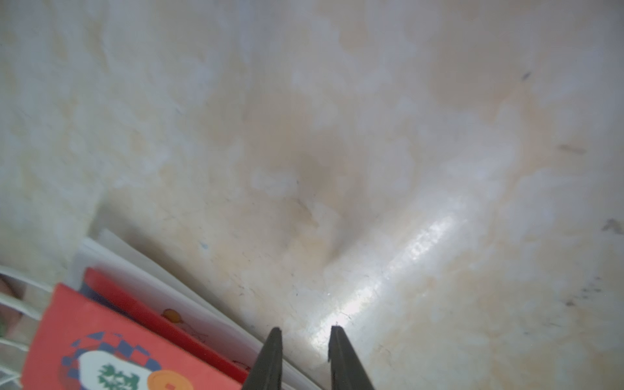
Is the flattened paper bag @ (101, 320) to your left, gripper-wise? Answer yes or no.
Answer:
Yes.
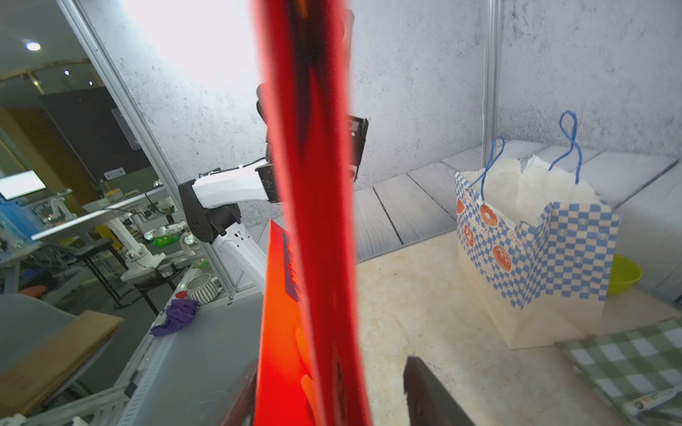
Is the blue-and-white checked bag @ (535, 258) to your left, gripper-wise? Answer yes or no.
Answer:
No.
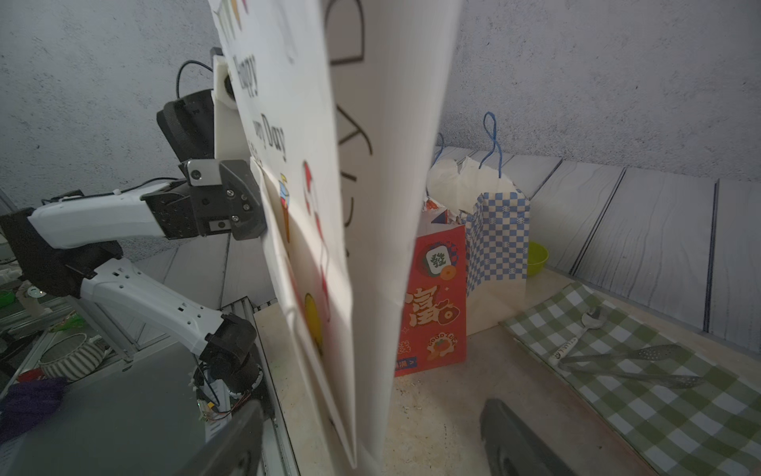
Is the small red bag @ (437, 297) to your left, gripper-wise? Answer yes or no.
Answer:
No.
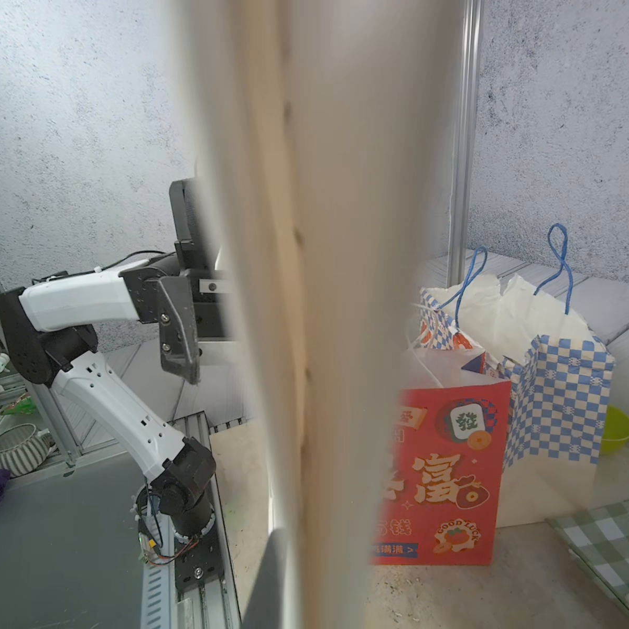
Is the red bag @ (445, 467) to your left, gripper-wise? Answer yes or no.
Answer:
No.
